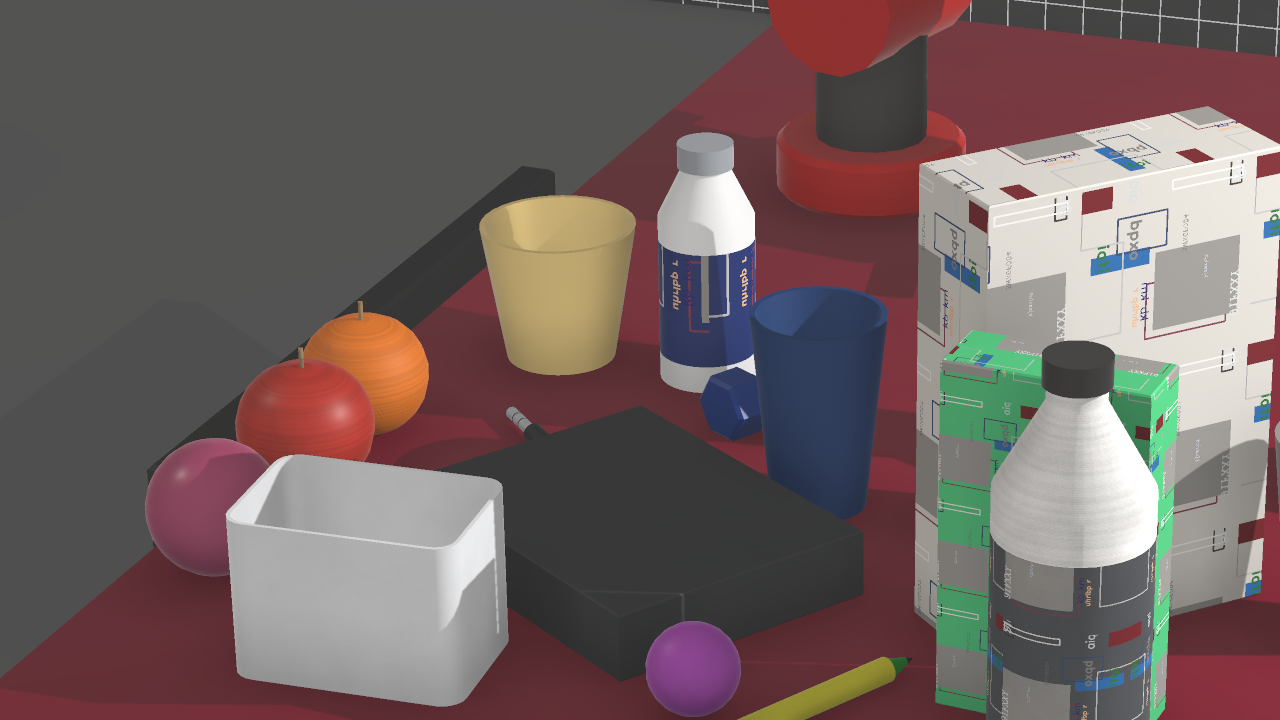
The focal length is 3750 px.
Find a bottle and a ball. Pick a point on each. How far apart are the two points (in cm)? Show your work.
Bottle: pixel (1072, 555), depth ≈ 154.4 cm
Ball: pixel (693, 668), depth ≈ 165.6 cm
Offset in the image plane ≈ 16.4 cm
Depth offset = 165.6 - 154.4 = 11.2 cm
Straight-line distance = √(offset in the image plane² + depth offset²) = √(16.4² + 11.2²) = 19.9 cm
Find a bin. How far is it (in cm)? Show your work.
Pixel: (368, 587)
Edges: (229, 562), (506, 597)
Size in pixels = √((506 - 229)² + (597 - 562)²) = 279 px
Real size ≈ 12.9 cm
Distance = focal length × real size / size in pixels = 3750 × 12.9 / 279 = 173.4 cm
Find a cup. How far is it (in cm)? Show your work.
Pixel: (559, 279)
Edges: (492, 285), (625, 285)
Size in pixels = 625 - 492 = 133 px
Real size ≈ 7.1 cm
Distance = focal length × real size / size in pixels = 3750 × 7.1 / 133 = 200.2 cm
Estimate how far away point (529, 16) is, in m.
5.272
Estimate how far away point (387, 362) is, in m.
1.927
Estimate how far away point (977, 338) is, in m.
1.639
